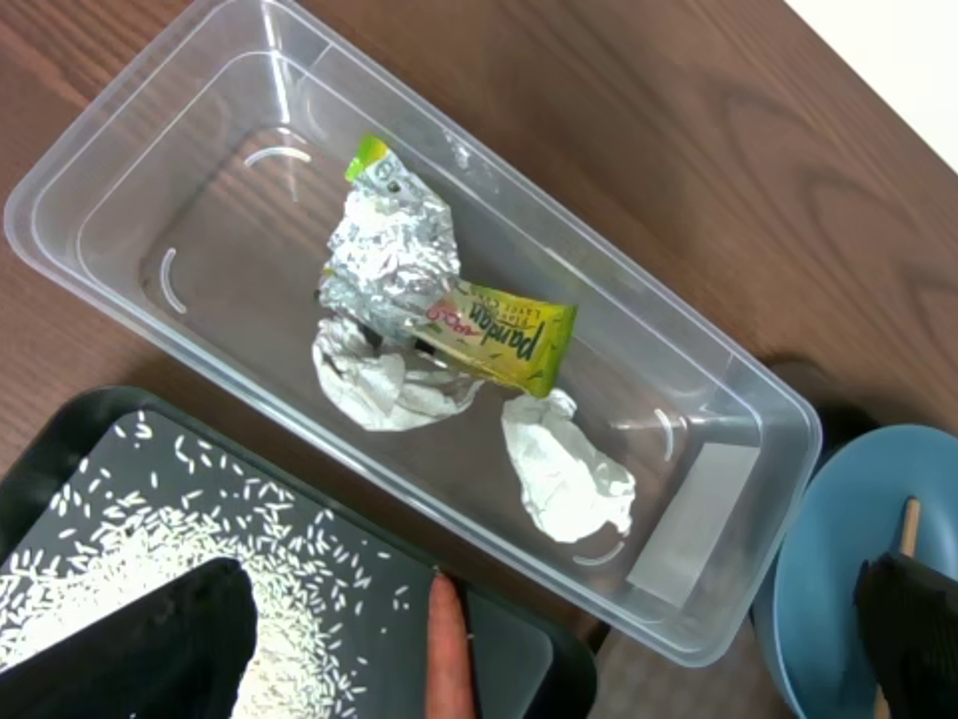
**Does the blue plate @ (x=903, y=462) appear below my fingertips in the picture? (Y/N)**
N.

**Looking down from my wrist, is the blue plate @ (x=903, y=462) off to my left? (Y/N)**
N.

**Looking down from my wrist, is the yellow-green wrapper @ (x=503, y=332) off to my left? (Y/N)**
Y.

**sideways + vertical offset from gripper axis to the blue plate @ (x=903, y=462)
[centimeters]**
Right: 22.7 cm, then down: 17.0 cm.

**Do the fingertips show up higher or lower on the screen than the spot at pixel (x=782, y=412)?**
Lower.

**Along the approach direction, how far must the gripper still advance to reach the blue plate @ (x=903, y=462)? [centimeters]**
27.5 cm.

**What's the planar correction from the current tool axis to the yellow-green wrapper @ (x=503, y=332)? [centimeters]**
Left: 2.3 cm, then down: 5.7 cm.

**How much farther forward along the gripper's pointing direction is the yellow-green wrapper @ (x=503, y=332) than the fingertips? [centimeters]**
22.5 cm.

